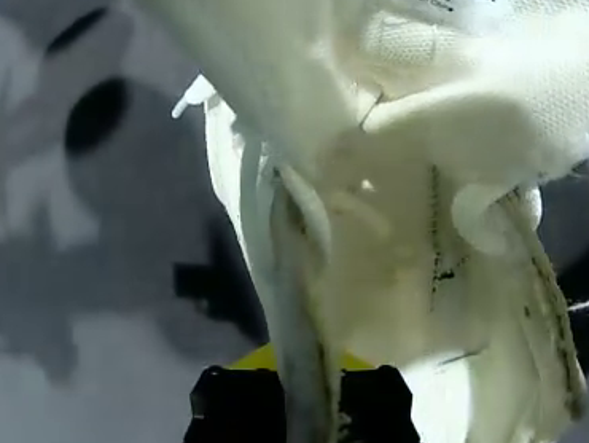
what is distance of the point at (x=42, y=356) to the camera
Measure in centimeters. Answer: 18.5 cm
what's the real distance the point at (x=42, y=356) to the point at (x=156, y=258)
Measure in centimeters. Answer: 14.3 cm
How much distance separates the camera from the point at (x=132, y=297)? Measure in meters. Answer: 0.174 m
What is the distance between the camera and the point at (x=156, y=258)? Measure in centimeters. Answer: 17.1 cm
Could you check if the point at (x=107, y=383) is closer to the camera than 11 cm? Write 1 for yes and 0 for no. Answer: 0
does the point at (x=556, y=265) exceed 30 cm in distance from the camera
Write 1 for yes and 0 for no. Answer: 0
